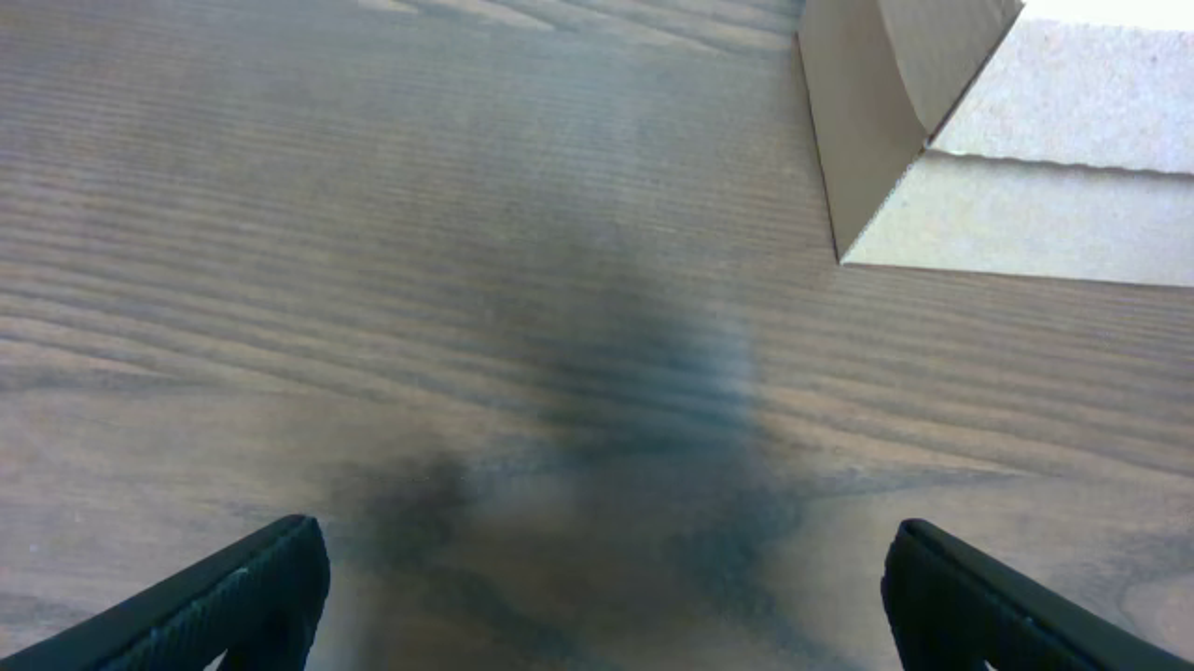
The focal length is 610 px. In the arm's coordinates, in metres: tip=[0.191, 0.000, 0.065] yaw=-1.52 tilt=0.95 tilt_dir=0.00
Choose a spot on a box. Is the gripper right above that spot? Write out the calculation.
Box: at (1004, 105)
Going straight down, the gripper lands at: (573, 595)
Error right in the picture ≈ 0.101 m
Error up in the picture ≈ 0.107 m
Picture right, in the arm's axes = (cos(yaw), sin(yaw)) = (cos(-1.52), sin(-1.52)) = (0.051, -0.999)
Picture up, in the arm's axes = (-sin(yaw), cos(yaw)) = (0.999, 0.051)
Move = error right × picture right + error up × picture up = 0.101 × (0.051, -0.999) + 0.107 × (0.999, 0.051) = (0.112, -0.095) m
Goal = tip + move = (0.191, 0.000) + (0.112, -0.095) = (0.303, -0.095) m
Length of the move = √(0.112² + (-0.095)²) = 0.147 m
Lined up (within 0.02 m)? 0.147 ≥ 0.02, so no
